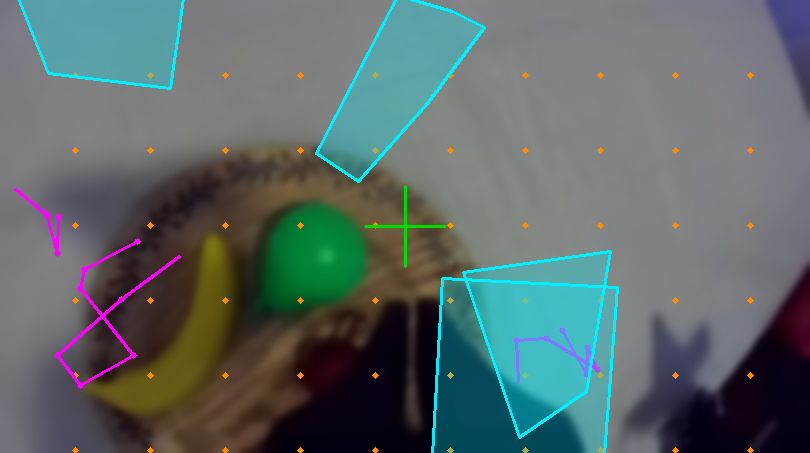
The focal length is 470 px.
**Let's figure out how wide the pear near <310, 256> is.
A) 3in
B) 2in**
A

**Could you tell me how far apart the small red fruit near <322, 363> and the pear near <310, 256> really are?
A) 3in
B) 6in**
A

